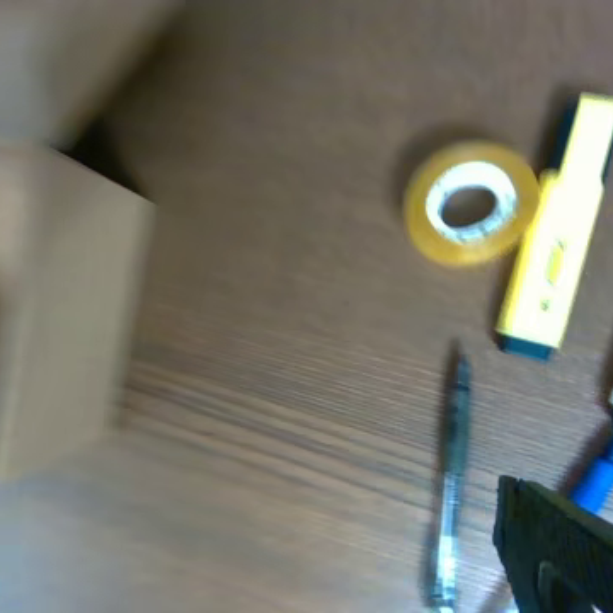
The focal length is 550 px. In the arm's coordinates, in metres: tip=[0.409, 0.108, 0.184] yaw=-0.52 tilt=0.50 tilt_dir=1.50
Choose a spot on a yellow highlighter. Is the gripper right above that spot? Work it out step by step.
Yellow highlighter: at (537, 307)
Spot straight below the gripper: (323, 379)
Error right in the picture ≈ 0.095 m
Error up in the picture ≈ 0.037 m
Picture right, in the arm's axes = (cos(yaw), sin(yaw)) = (cos(-0.52), sin(-0.52)) = (0.868, -0.497)
Picture up, in the arm's axes = (-sin(yaw), cos(yaw)) = (0.497, 0.868)
Move = error right × picture right + error up × picture up = 0.095 × (0.868, -0.497) + 0.037 × (0.497, 0.868) = (0.101, -0.015) m
Target = tip + move = (0.409, 0.108) + (0.101, -0.015) = (0.510, 0.093) m
Distance to move = √(0.101² + (-0.015)²) = 0.102 m
Lined up (within 0.02 m)? 0.102 ≥ 0.02, so no
